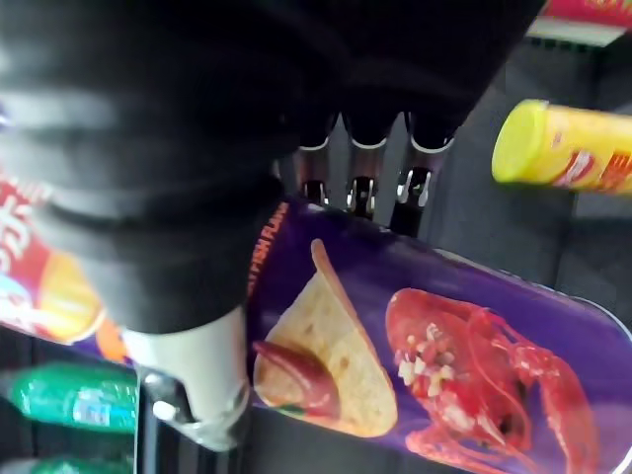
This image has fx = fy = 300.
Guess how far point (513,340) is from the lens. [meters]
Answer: 0.10m
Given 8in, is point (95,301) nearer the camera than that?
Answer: yes
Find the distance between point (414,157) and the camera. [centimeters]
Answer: 12cm
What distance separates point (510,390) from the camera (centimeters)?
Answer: 10cm
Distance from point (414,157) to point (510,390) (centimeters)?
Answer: 9cm
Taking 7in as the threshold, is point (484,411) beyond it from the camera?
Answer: no
